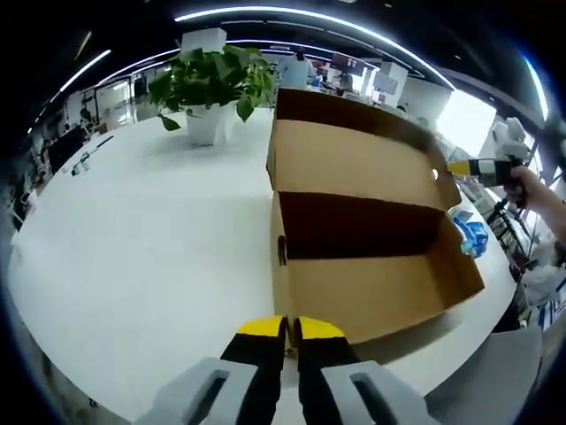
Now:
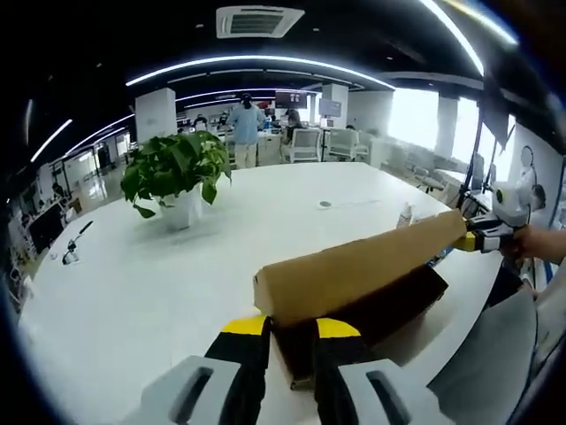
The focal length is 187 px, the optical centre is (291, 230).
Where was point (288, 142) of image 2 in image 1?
hidden
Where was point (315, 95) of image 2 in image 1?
[372, 68]
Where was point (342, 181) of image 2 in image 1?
hidden
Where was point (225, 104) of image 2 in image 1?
[278, 55]
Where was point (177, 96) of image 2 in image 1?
[228, 38]
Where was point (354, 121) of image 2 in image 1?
[405, 105]
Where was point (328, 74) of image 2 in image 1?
[390, 52]
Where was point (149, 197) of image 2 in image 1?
[177, 108]
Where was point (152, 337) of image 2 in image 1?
[132, 250]
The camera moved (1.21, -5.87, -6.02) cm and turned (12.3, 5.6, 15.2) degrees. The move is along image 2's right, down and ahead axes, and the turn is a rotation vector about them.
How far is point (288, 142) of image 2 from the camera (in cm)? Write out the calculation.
Match in image 1: hidden, so can't triangulate
Depth by eye ≈ 268.4 cm
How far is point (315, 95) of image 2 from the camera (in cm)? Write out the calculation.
Match in image 1: (372, 68)
Lens distortion: too large to triangulate
Depth by eye ≈ 512.5 cm
